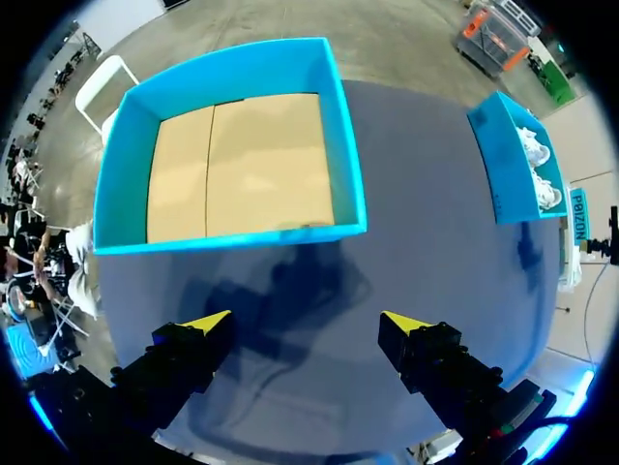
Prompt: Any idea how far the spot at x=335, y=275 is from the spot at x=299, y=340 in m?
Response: 0.127 m

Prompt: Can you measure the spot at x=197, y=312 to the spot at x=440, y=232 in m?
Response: 0.471 m

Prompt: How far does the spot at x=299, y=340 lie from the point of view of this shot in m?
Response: 0.314 m

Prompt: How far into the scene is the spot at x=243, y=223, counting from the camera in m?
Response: 0.316 m

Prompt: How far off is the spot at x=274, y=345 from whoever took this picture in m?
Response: 0.312 m

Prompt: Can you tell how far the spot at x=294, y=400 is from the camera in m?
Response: 0.306 m

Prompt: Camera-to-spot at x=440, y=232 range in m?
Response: 0.329 m

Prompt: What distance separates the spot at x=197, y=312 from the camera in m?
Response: 0.311 m

